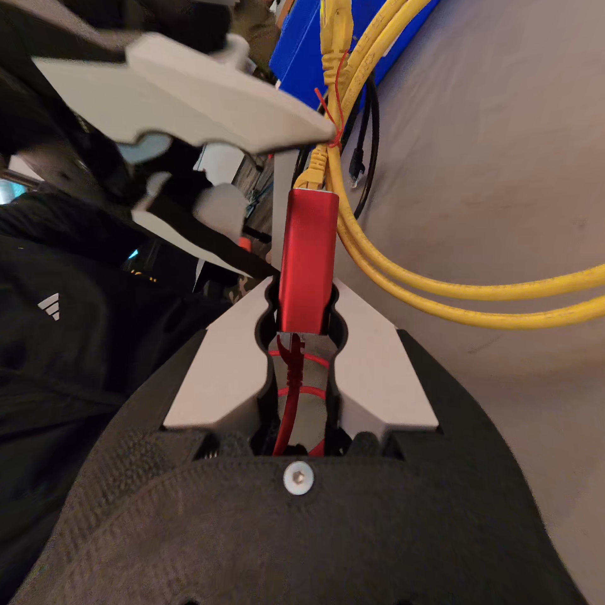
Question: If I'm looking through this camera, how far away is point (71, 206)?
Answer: 13.7 inches

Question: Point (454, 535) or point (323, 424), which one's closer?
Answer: point (454, 535)

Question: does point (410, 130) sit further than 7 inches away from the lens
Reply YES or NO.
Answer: YES

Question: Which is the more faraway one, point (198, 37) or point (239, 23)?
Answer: point (239, 23)

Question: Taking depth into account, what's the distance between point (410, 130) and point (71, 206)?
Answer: 17.1 inches

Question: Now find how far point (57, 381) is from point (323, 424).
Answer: 11.5 inches

